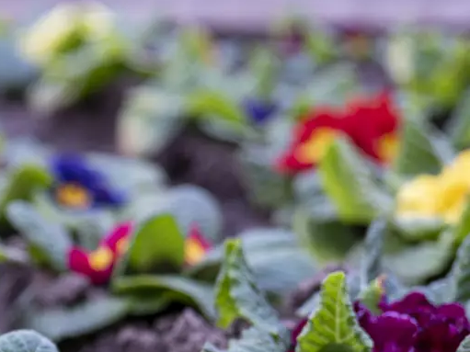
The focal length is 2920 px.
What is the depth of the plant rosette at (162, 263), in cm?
112.8
